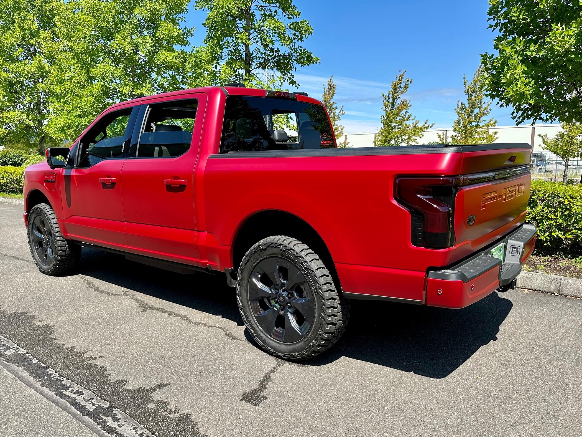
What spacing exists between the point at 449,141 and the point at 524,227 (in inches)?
1247

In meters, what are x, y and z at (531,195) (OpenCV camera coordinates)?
(3.03, -0.29, 5.55)

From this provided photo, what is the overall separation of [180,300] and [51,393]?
73.2 inches

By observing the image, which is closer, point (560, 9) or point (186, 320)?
point (186, 320)

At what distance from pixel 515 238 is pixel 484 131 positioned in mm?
23156

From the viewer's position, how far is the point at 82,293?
4.81m

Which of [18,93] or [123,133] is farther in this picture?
[18,93]

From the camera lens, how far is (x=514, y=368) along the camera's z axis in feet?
10.0

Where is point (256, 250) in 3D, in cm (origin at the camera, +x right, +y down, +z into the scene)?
(-26, 24, 327)

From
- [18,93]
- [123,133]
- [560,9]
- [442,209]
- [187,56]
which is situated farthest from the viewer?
[18,93]

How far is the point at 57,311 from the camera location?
167 inches

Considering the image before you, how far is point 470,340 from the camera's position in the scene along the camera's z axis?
3.53 meters

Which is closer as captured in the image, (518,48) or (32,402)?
(32,402)

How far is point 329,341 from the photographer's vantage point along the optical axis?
3000 millimetres

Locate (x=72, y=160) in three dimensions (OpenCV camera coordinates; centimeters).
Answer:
(-241, -64, 487)

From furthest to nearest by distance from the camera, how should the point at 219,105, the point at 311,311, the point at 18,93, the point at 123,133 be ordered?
the point at 18,93
the point at 123,133
the point at 219,105
the point at 311,311

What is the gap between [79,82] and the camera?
13305 mm

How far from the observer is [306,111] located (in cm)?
453

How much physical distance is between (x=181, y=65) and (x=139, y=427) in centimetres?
1185

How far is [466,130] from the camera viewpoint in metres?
24.1

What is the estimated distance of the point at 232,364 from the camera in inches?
124

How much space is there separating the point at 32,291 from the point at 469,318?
4.54 metres

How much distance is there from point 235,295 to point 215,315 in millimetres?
542
